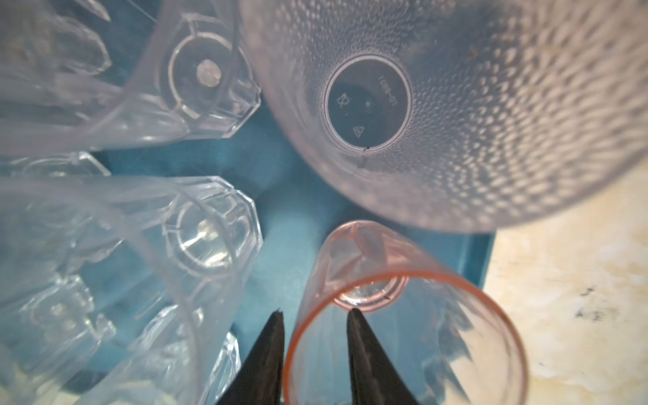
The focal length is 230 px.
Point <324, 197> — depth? Roughly 13.9 cm.
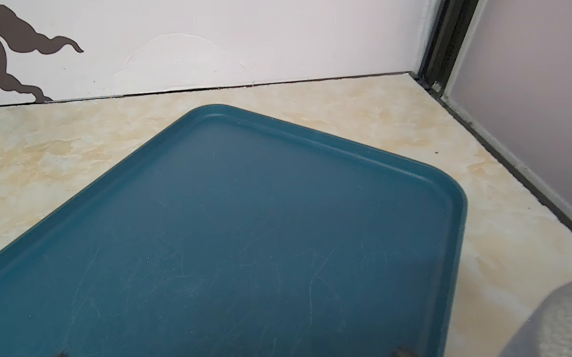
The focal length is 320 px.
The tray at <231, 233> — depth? Roughly 24.2 cm.
